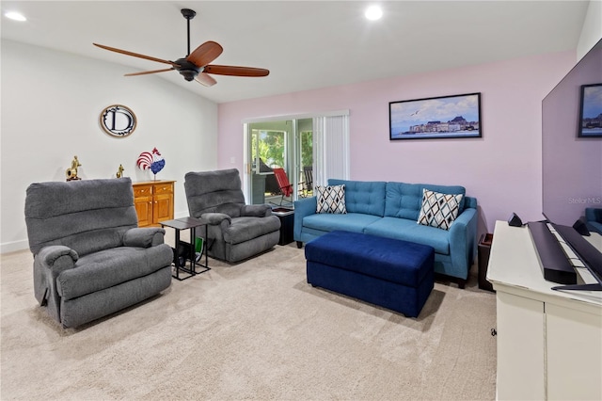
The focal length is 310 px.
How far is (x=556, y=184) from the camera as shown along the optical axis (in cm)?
188

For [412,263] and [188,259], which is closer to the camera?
[412,263]

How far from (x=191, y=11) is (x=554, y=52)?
3.80m

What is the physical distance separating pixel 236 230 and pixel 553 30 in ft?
12.3

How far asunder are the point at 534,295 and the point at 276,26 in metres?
3.31

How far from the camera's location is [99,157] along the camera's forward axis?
4926 millimetres

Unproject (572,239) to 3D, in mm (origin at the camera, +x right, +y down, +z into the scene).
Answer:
(1374, 198, 1545)

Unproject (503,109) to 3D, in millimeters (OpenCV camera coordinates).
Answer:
(2347, -1051, 3533)

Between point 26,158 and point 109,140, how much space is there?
3.66 feet

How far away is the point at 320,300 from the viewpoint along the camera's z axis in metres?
2.72

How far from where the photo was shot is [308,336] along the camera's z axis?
218cm

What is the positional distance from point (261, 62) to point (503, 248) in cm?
377

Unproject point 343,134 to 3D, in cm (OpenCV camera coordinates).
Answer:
(68, -106, 488)

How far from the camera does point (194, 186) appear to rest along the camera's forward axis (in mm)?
3926

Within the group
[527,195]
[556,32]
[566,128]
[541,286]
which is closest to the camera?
[541,286]

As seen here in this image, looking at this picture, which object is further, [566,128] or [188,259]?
[188,259]

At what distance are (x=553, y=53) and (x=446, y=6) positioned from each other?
1519mm

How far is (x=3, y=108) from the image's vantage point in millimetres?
3951

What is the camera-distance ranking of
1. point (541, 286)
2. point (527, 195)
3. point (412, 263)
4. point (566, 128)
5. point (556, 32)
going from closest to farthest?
point (541, 286) → point (566, 128) → point (412, 263) → point (556, 32) → point (527, 195)

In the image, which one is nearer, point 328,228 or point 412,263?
point 412,263

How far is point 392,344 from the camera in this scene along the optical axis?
2.06 meters

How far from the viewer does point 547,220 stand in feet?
6.79

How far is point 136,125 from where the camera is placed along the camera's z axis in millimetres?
5344
